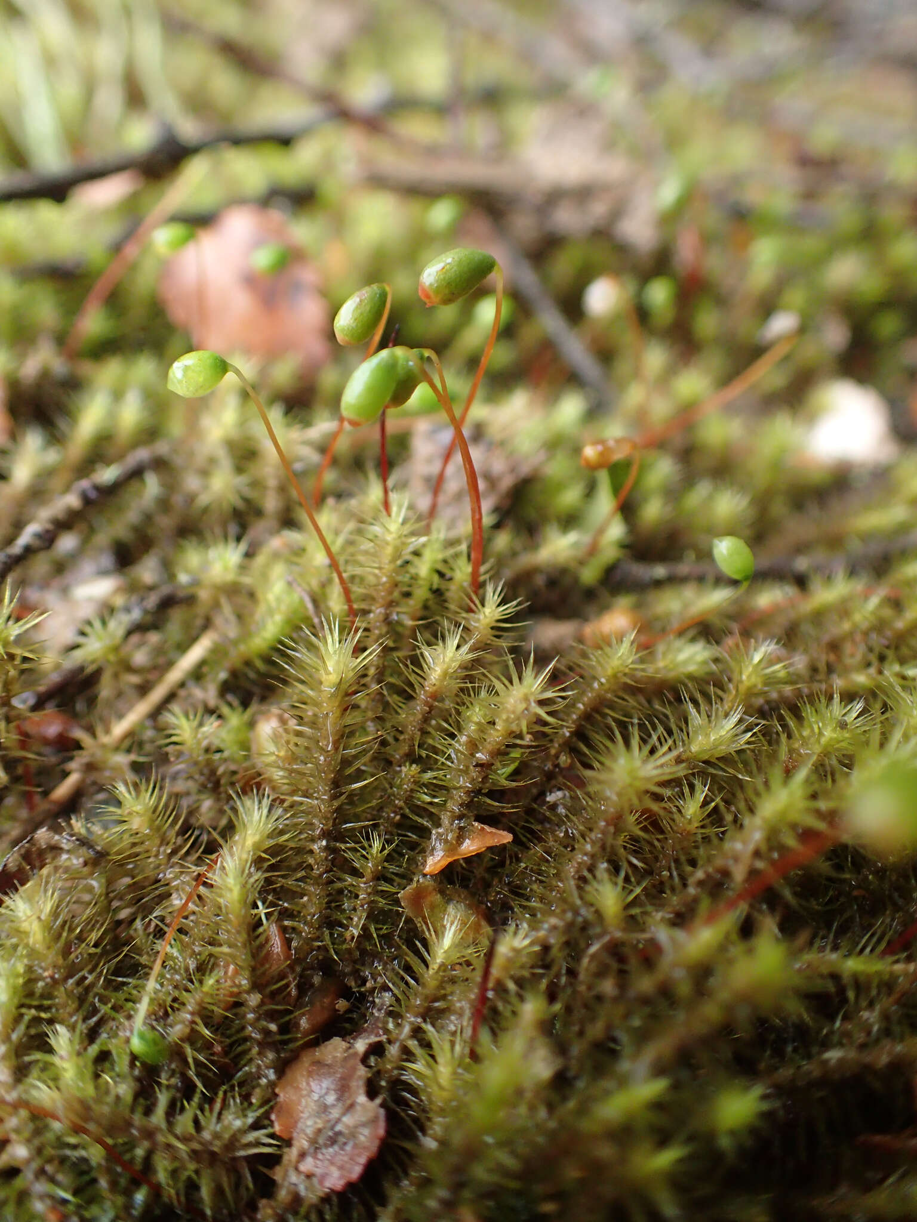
1. I want to know how far the red stem near <298, 494> is from the camera. [mm]
32 millimeters
2. what depth is the brown twig near <289, 79> at
[mm]
53 millimeters
3. How far off is the green unripe capsule near <375, 385> from the papery brown leaf fragment near <247, 292>? [mm]
22 millimeters
